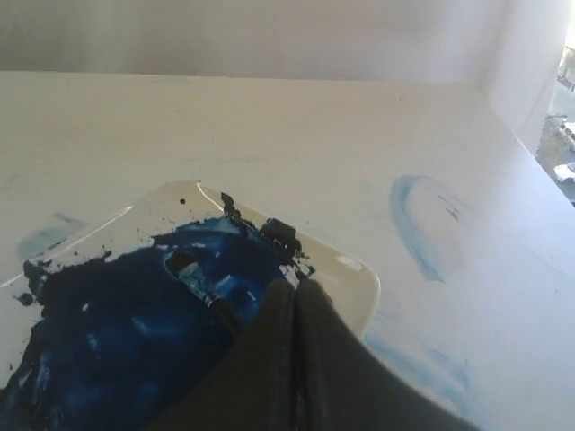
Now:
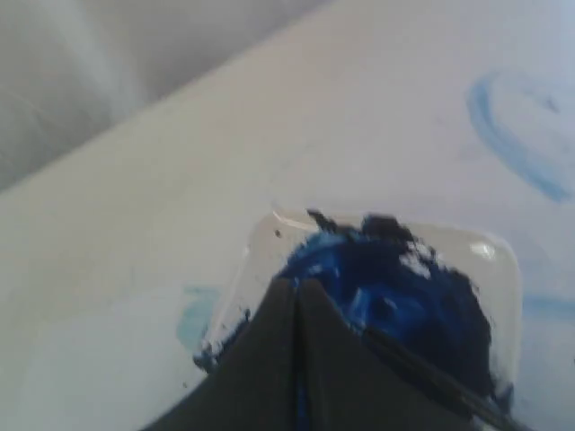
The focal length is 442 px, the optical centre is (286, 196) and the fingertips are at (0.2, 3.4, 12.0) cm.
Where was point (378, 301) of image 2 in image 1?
[241, 290]
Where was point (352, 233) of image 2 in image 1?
[249, 230]
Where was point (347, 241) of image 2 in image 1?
[241, 234]
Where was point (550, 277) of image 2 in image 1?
[399, 327]
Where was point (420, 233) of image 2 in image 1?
[309, 251]
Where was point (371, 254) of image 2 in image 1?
[256, 253]
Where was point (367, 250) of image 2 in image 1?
[254, 249]
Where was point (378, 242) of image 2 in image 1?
[267, 246]
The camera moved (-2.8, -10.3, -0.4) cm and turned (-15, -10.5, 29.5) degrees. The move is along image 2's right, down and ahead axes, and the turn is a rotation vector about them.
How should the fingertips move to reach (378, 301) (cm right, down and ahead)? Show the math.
Same point in image 1: (241, 290)
Lens distortion: small
Without the rotation = (241, 290) rotated by (15, 10.5, -29.5) degrees = (341, 167)
Parallax in y = 167 - 301 = -134 px
Pixels from centre = 167 - 196 = -29 px
Depth = (focal length · move down - pixels from centre · move ahead) / parallax = (442 · (-10.3) - (-29) · (-0.4)) / (-134) = (-4552.6 - 11.6) / (-134) = -4564.2 / (-134) = 34.1 cm
Right of the camera = (x - centre x) · depth / focal length = (378 - 286) · 34.1 / 442 = 7.1 cm
Down from the camera = (y - centre y) · depth / focal length = (301 - 196) · 34.1 / 442 = 8.1 cm
Offset = (right, down, depth) - fingertips = (7.1, 8.1, 34.1) - (0.2, 3.4, 12.0) = (6.9, 4.7, 22.1) cm
Between the fingers? no
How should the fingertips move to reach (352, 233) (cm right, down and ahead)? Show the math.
Same point in image 1: (249, 230)
Lens distortion: small
Without the rotation = (249, 230) rotated by (15, 10.5, -29.5) degrees = (319, 111)
Parallax in y = 111 - 233 = -122 px
Pixels from centre = 111 - 196 = -85 px
Depth = (focal length · move down - pixels from centre · move ahead) / parallax = (442 · (-10.3) - (-85) · (-0.4)) / (-122) = (-4552.6 - 34) / (-122) = -4586.6 / (-122) = 37.6 cm
Right of the camera = (x - centre x) · depth / focal length = (352 - 286) · 37.6 / 442 = 5.6 cm
Down from the camera = (y - centre y) · depth / focal length = (233 - 196) · 37.6 / 442 = 3.1 cm
Offset = (right, down, depth) - fingertips = (5.6, 3.1, 37.6) - (0.2, 3.4, 12.0) = (5.4, -0.3, 25.6) cm
Between the fingers? no
